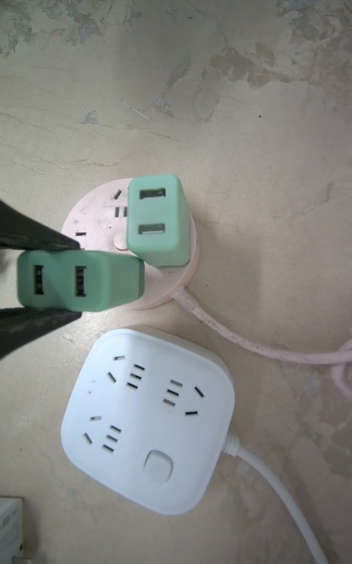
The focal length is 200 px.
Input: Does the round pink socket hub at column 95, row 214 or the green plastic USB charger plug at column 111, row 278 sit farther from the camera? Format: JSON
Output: {"answer": "round pink socket hub"}
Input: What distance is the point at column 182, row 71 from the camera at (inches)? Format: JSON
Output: {"answer_in": 7.6}
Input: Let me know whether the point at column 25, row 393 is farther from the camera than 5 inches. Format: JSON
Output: {"answer": true}
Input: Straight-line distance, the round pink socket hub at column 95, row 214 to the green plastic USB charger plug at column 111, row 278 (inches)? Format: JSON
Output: {"answer_in": 3.7}
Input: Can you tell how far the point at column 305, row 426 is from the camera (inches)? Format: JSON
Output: {"answer_in": 5.5}
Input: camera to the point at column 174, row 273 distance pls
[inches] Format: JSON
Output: {"answer_in": 5.4}
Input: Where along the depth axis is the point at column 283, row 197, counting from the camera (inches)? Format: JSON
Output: {"answer_in": 6.3}
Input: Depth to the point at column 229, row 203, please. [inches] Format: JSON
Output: {"answer_in": 6.6}
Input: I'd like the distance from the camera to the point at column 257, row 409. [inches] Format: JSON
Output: {"answer_in": 5.7}
